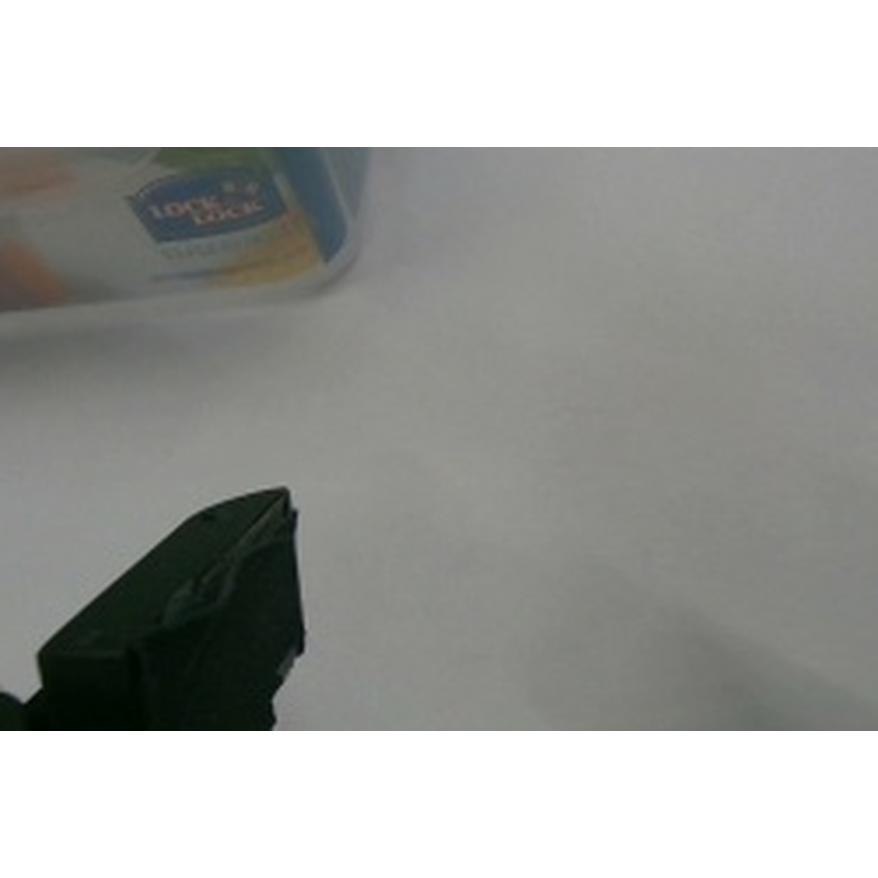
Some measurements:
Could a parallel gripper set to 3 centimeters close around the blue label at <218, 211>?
Yes
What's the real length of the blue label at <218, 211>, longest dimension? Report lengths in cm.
Approx. 3.1 centimeters
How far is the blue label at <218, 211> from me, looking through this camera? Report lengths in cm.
Approx. 16.5 centimeters
